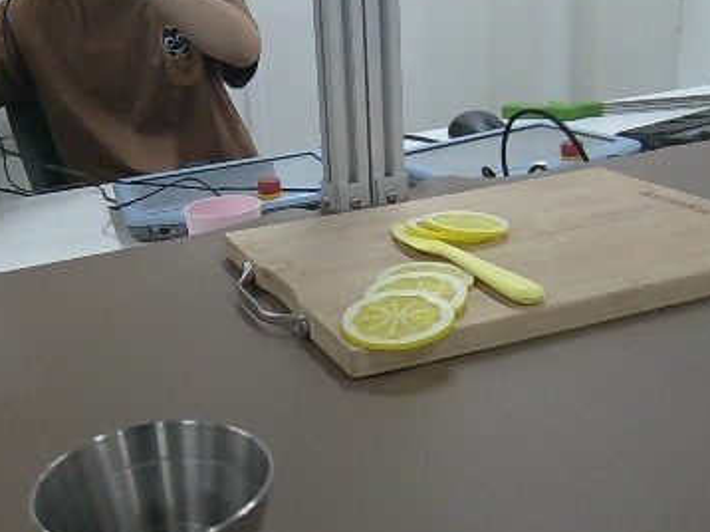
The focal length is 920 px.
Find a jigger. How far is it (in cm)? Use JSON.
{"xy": [149, 515], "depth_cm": 19.8}
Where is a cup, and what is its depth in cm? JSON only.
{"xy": [201, 209], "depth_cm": 91.4}
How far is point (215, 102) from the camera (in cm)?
163.7
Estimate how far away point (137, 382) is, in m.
0.491
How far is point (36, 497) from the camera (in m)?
0.179
